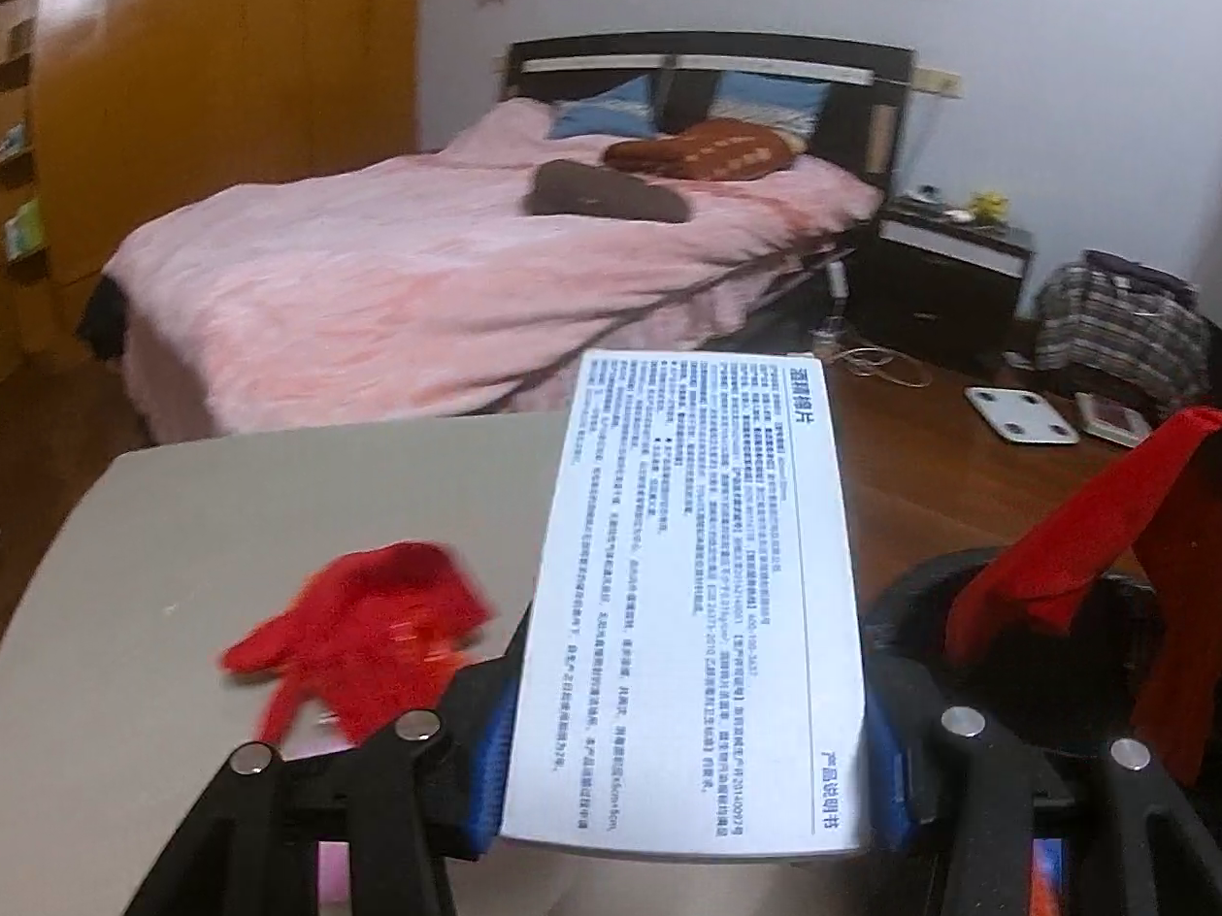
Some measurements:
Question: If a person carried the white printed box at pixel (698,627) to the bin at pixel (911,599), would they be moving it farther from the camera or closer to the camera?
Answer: Farther

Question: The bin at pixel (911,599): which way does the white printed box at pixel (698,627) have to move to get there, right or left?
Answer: Right

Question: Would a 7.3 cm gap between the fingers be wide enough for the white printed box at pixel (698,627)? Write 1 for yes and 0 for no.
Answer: 1

